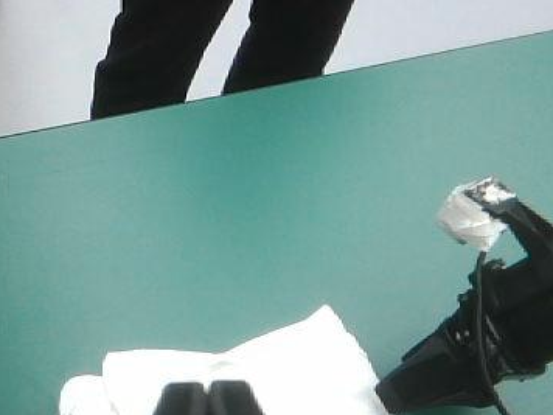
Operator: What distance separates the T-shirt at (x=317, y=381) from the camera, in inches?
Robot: Approximately 22.5in.
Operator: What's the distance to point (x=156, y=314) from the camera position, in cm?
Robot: Maybe 59.2cm.
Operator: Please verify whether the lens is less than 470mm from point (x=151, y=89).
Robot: no
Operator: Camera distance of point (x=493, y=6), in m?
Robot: Approximately 2.114m.
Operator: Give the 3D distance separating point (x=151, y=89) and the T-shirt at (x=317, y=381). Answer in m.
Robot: Around 0.658m.
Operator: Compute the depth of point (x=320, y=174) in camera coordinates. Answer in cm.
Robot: I'd say 70.3cm.
